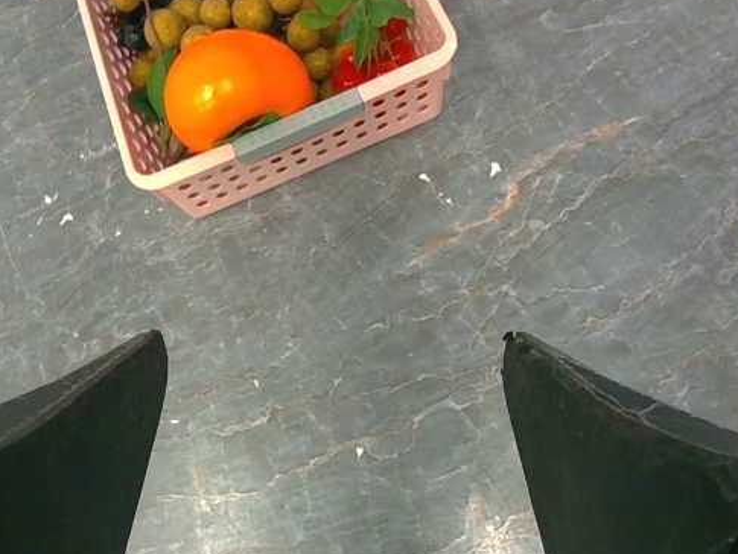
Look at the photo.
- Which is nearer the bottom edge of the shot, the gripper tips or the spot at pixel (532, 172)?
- The gripper tips.
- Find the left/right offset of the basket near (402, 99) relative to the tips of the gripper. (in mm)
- 43 mm to the right.
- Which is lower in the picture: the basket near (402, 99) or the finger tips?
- The finger tips.
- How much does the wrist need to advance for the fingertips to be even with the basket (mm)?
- ~240 mm.
